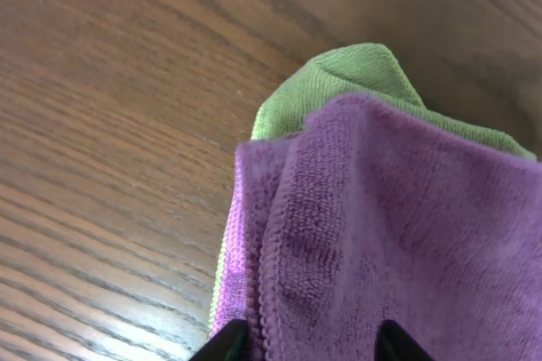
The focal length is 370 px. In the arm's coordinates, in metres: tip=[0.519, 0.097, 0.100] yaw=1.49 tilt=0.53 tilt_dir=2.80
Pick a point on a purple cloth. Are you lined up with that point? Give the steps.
Purple cloth: pixel (401, 224)
Spot straight below the gripper: (277, 277)
Error right in the image ≈ 0.051 m
Error up in the image ≈ 0.030 m
Image right, in the arm's axes = (cos(yaw), sin(yaw)) = (cos(1.49), sin(1.49)) = (0.081, 0.997)
Image up, in the arm's axes = (-sin(yaw), cos(yaw)) = (-0.997, 0.081)
Move = error right × image right + error up × image up = 0.051 × (0.081, 0.997) + 0.030 × (-0.997, 0.081) = (-0.026, 0.053) m
Goal = tip + move = (0.519, 0.097) + (-0.026, 0.053) = (0.493, 0.150) m
Length of the move = √((-0.026)² + 0.053²) = 0.059 m
Lined up (within 0.02 m)? 0.059 ≥ 0.02, so no
